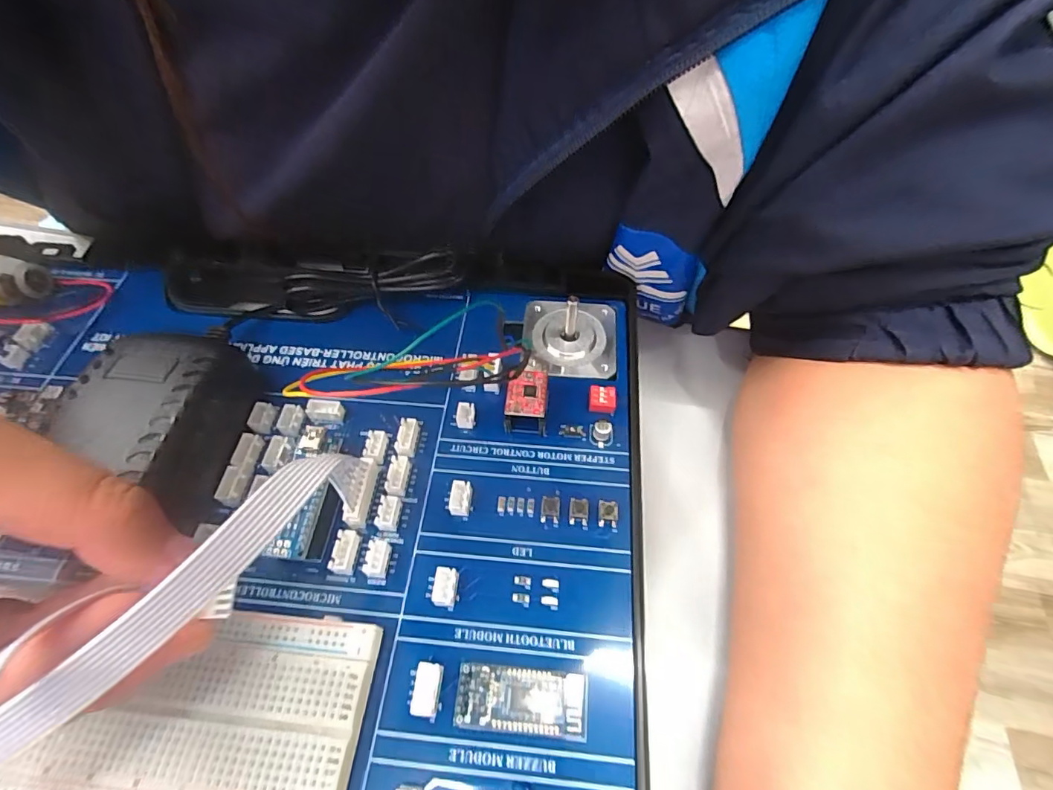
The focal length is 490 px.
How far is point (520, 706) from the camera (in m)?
0.143
